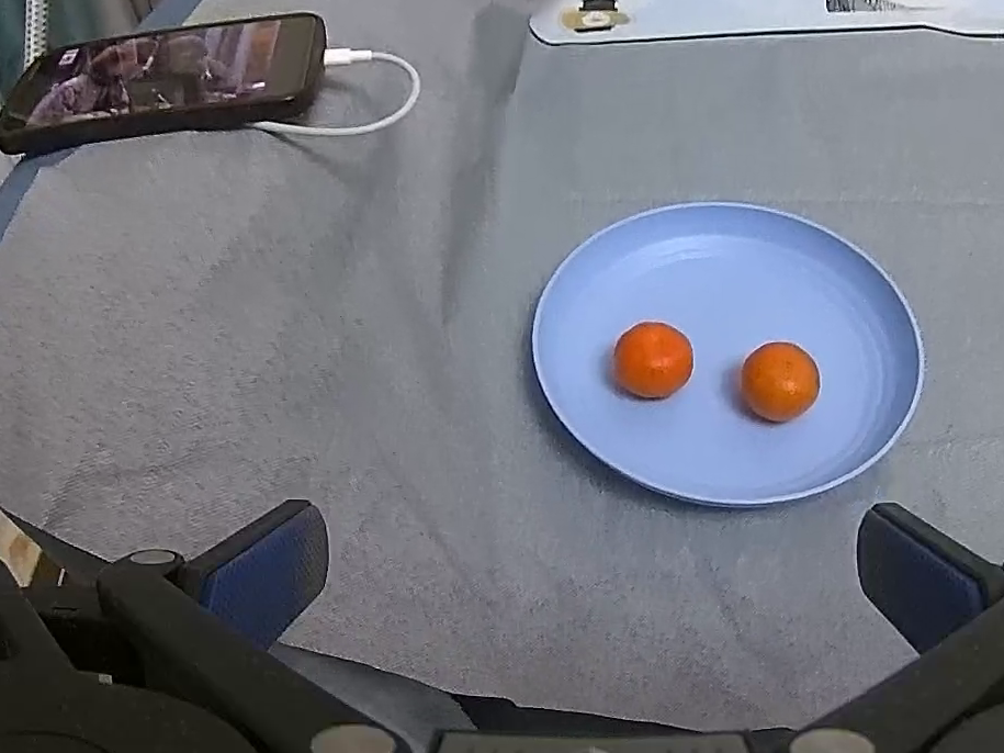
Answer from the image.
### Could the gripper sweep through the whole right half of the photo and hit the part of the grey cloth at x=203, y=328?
no

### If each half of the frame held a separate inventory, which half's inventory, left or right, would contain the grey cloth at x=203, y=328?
left

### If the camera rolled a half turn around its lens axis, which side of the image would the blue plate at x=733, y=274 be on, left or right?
left

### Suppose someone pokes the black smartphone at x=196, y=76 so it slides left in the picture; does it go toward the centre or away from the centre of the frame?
away from the centre

